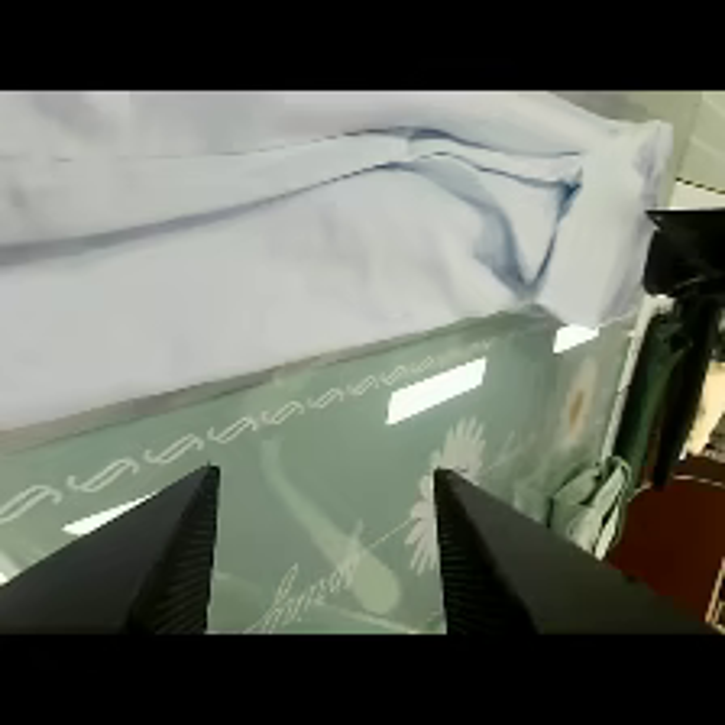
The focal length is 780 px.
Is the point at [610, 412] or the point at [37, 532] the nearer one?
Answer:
The nearer one is the point at [37, 532].
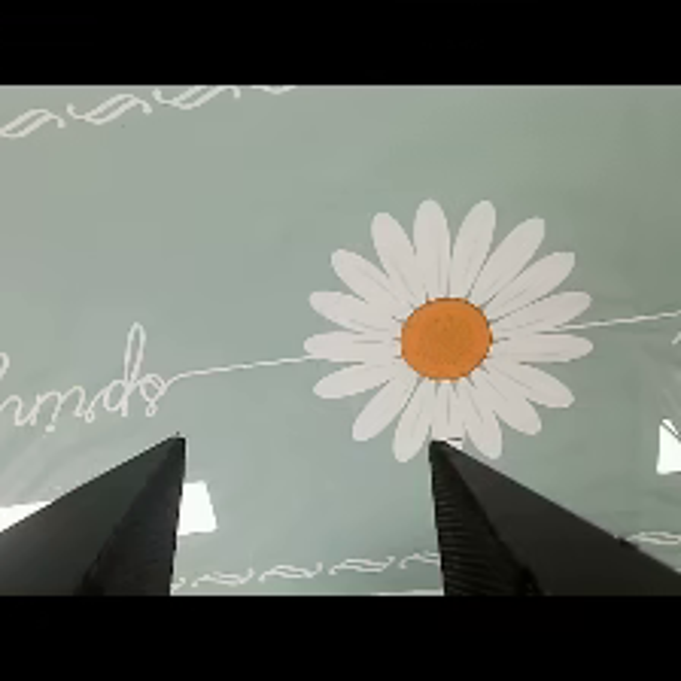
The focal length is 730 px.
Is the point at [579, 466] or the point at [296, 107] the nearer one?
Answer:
The nearer one is the point at [296, 107].
